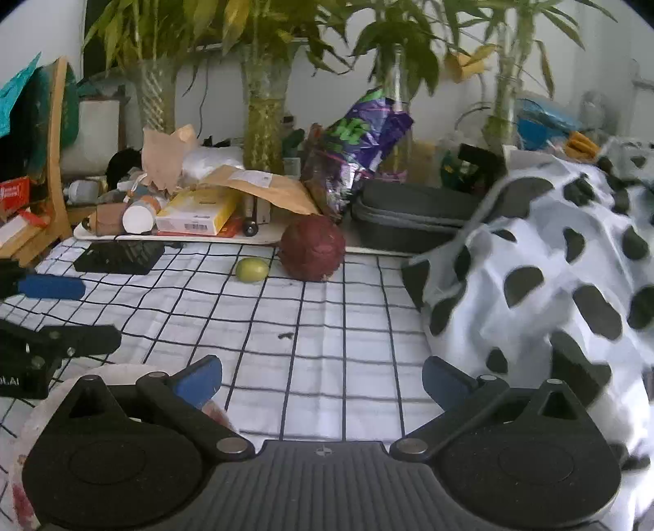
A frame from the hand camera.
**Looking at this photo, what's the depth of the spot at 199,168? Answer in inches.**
About 18.9 inches

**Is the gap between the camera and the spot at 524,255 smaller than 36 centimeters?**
Yes

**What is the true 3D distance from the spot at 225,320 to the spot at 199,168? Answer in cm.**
About 32.3 centimeters

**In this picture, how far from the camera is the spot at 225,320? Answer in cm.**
About 30.0 centimeters

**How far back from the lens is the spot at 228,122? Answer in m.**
About 0.927 meters

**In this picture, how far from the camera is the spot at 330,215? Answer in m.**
About 0.431 meters

